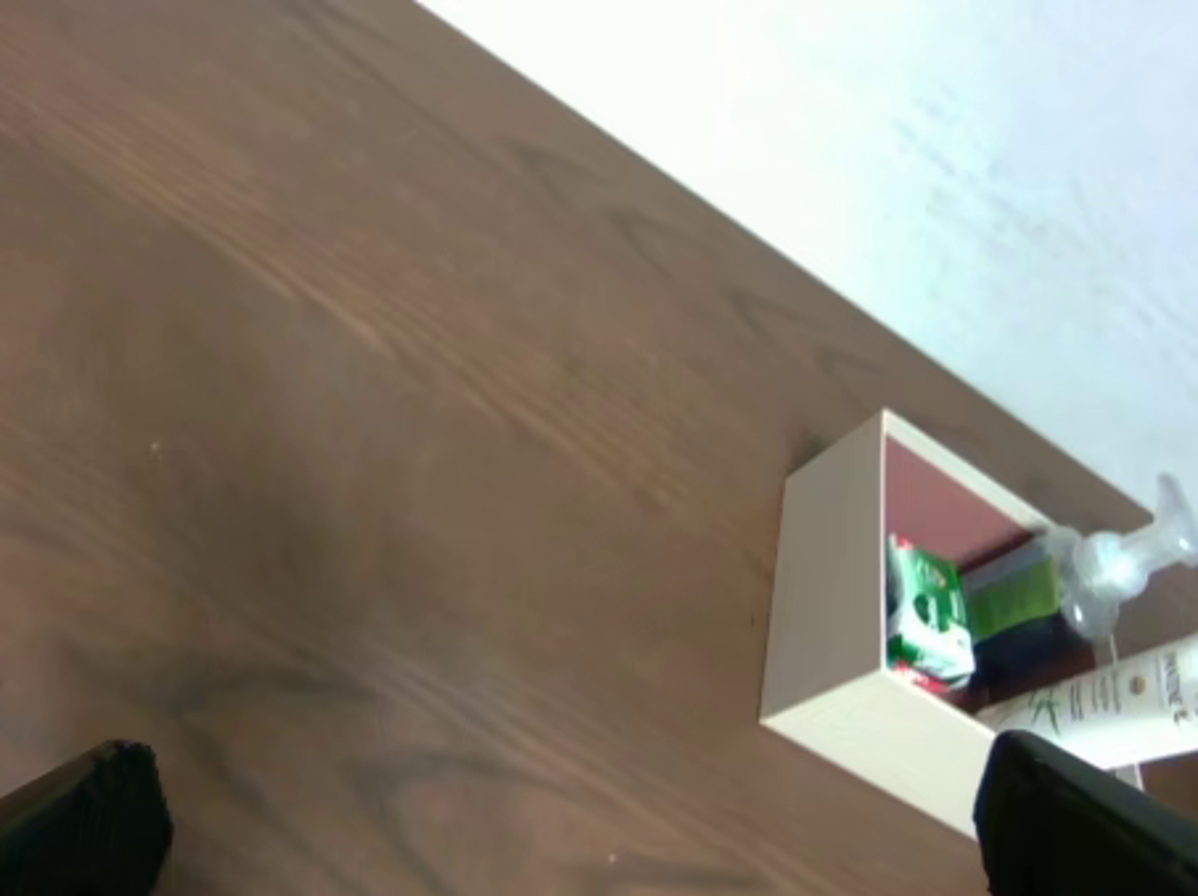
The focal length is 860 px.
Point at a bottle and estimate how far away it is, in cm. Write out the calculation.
Pixel: (1048, 593)
Edges: (1051, 529), (1104, 636)
Span in pixels = sqrt((1104 - 1051)^2 + (636 - 529)^2) = 119 px
Physical span ≈ 7.0 cm
Distance from the camera = focal length * physical span / span in pixels = 860 * 7.0 / 119 = 50.6 cm
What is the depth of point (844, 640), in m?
0.446
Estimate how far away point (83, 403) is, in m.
0.379
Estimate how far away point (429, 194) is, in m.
0.564
